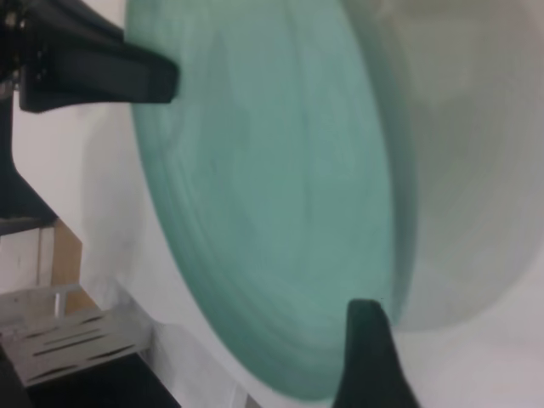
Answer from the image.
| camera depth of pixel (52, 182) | 24.1 inches |
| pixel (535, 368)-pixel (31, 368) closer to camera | pixel (535, 368) |
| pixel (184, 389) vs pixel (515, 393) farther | pixel (184, 389) |
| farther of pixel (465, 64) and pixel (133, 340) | pixel (133, 340) |
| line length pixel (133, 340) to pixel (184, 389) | 8.4 inches |
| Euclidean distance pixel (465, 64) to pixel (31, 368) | 45.0 inches |
